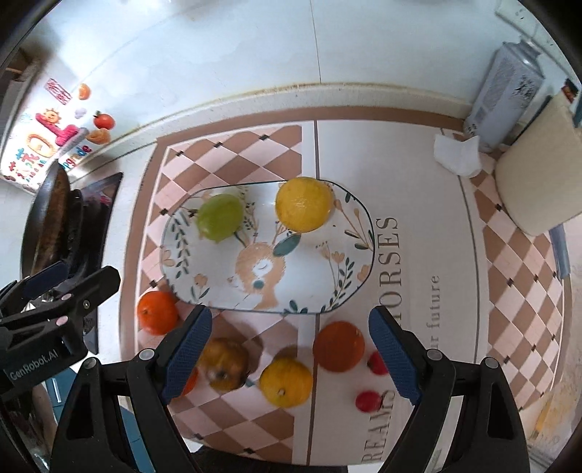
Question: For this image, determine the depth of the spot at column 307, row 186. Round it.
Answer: approx. 22 cm

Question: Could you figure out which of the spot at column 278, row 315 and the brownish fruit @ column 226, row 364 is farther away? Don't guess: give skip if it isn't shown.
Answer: the spot at column 278, row 315

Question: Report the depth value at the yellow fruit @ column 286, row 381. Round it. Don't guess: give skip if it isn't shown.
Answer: approx. 19 cm

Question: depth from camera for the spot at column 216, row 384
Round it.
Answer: approx. 20 cm

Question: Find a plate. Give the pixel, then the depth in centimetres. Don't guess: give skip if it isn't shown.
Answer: column 309, row 269, 26 cm

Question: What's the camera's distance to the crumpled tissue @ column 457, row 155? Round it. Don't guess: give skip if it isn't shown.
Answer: approx. 26 cm

